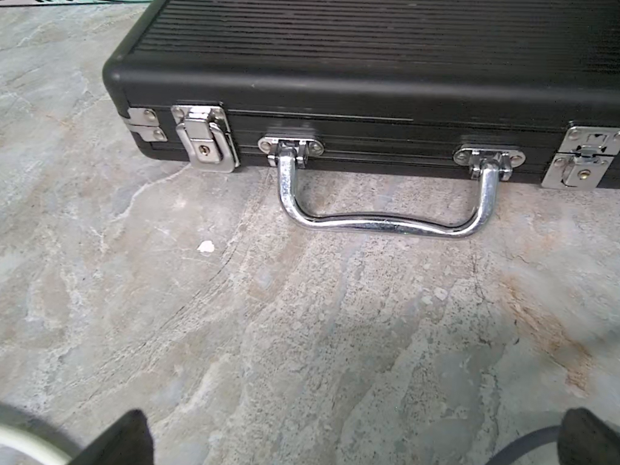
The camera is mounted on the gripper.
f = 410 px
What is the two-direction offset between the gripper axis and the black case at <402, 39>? It's 3 cm right and 6 cm up.
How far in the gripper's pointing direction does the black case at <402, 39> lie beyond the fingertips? Still 17 cm.
